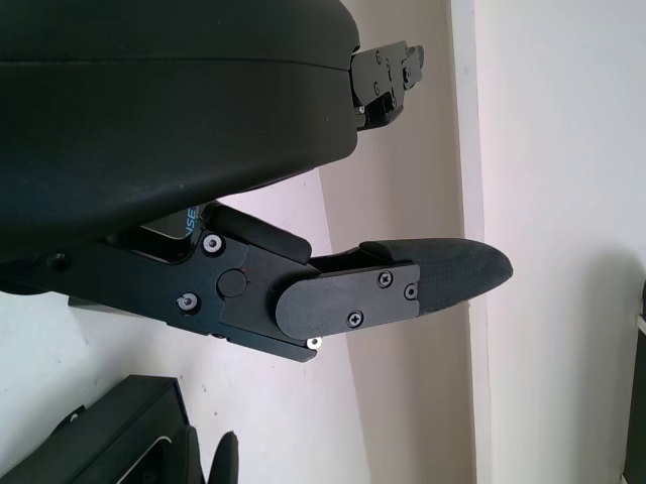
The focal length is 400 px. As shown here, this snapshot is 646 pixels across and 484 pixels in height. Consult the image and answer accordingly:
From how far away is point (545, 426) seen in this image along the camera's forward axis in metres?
0.60

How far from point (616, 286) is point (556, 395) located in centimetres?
18.7

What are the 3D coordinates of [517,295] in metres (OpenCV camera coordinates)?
(0.268, 0.079, 0.541)

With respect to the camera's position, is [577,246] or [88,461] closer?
[88,461]

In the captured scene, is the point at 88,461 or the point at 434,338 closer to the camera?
the point at 88,461

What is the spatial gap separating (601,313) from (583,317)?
2.2 centimetres

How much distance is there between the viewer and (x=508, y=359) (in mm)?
575

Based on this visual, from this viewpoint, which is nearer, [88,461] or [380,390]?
[88,461]

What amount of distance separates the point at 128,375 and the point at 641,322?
0.62 m

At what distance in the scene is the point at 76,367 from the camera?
0.685 ft

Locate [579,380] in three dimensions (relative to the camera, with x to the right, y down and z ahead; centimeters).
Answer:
(37.5, 20.8, 57.2)

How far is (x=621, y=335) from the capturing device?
0.54 meters

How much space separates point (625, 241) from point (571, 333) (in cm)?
14.3

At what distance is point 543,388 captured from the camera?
1.914ft

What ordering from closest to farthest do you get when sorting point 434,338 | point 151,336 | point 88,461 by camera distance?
1. point 88,461
2. point 151,336
3. point 434,338

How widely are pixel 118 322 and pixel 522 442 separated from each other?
64.0 centimetres

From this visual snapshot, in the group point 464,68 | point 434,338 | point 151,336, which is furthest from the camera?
point 434,338

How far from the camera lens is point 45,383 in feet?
0.63

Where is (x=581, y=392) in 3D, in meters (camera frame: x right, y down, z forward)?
(0.382, 0.228, 0.577)

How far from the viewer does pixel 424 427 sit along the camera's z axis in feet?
2.19

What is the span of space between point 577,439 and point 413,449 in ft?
0.84

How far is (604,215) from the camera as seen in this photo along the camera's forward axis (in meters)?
0.49

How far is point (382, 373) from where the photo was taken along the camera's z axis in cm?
64.6
